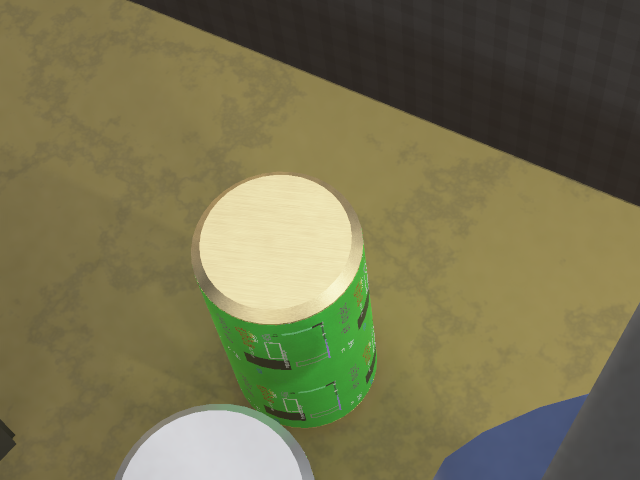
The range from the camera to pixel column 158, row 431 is 416 mm.
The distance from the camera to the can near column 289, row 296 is 424 mm.
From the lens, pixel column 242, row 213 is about 443 mm away.
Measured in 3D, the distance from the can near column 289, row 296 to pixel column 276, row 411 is 102 mm.
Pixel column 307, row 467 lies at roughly 408 mm from the camera.
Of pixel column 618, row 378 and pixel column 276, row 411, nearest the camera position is pixel column 618, row 378.
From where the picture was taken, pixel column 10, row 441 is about 531 mm away.
